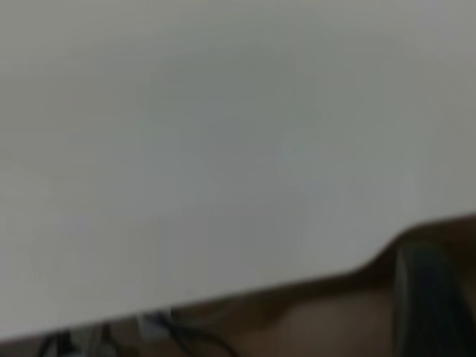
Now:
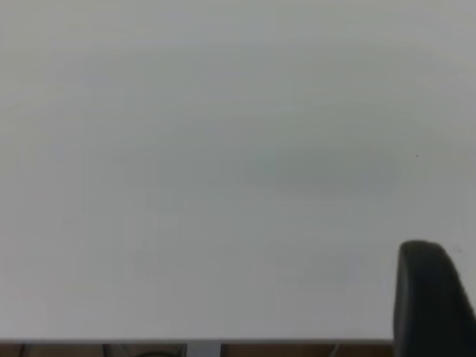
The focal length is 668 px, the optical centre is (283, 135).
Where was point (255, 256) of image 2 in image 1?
[175, 227]
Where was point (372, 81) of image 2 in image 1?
[260, 31]
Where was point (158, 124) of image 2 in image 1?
[51, 110]
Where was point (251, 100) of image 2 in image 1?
[142, 69]
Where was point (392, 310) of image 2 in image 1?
[311, 252]
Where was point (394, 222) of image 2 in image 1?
[301, 169]
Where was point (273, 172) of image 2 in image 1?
[177, 140]
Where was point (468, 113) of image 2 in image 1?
[356, 49]
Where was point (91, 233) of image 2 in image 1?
[6, 234]
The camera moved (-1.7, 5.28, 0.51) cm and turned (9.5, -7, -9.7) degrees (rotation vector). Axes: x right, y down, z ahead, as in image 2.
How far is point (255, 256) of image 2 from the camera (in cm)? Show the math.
Same point in image 1: (175, 227)
Lens distortion: small
With the camera's turn undone = (175, 227) rotated by (-9.5, 7, 9.7) degrees = (231, 328)
Disparity in y = 328 - 256 = 72 px
Pixels from centre = 328 - 135 = 193 px
Depth = (focal length · move down - pixels from centre · move ahead) / disparity = (668 · 5.28 - 193 · 0.51) / 72 = (3527.04 - 98.43) / 72 = 3428.61 / 72 = 47.6 cm
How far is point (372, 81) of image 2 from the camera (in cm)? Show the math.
Same point in image 1: (260, 31)
Lens distortion: small
With the camera's turn undone = (260, 31) rotated by (-9.5, 7, 9.7) degrees = (350, 147)
Disparity in y = 147 - 81 = 66 px
Pixels from centre = 147 - 135 = 12 px
Depth = (focal length · move down - pixels from centre · move ahead) / disparity = (668 · 5.28 - 12 · 0.51) / 66 = (3527.04 - 6.12) / 66 = 3520.92 / 66 = 53.3 cm
